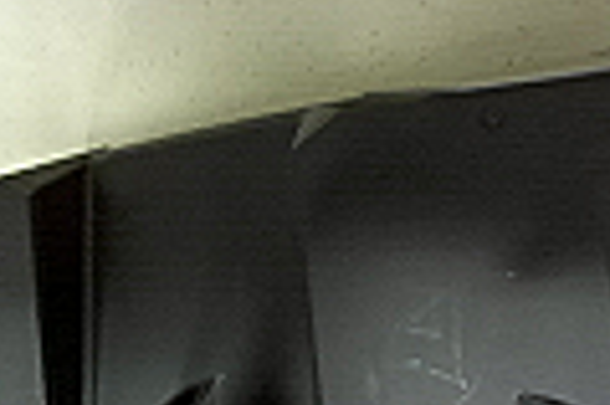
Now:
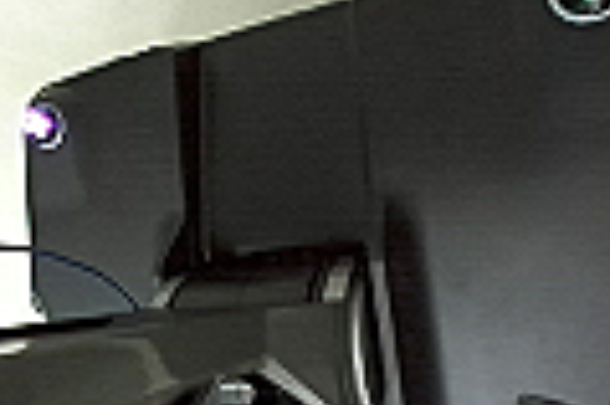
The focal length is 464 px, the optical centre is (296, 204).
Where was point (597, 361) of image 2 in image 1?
out of view
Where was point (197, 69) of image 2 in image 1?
[80, 201]
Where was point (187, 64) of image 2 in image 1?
[59, 200]
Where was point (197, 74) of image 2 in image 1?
[80, 209]
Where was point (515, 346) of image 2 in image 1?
out of view
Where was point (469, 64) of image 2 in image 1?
[506, 289]
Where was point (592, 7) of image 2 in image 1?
out of view
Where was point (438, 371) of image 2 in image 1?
out of view
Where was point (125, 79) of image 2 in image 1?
out of view
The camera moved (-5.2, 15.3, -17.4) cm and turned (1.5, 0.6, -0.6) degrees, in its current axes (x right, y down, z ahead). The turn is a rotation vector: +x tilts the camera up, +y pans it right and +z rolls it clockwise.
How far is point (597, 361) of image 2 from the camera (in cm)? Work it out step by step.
In image 1: out of view, so can't triangulate
Depth by eye: about 33.4 cm
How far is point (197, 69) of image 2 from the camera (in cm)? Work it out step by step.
In image 1: (80, 201)
Lens distortion: small
Corrected for the turn = (80, 201) rotated by (-1.5, -0.6, 0.6) degrees = (74, 211)
Disparity in y = 211 - 69 = 142 px
Pixels from centre = 211 - 204 = 7 px
Depth = (focal length * move down - pixels from centre * move ahead) / disparity = (464 * 15.3 - 7 * (-17.4)) / 142 = (7099.2 - (-121.8)) / 142 = 7221 / 142 = 50.9 cm
